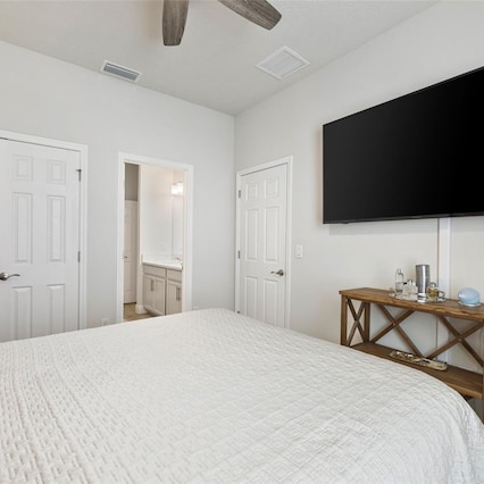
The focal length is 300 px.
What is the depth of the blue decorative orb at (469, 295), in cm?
169.7
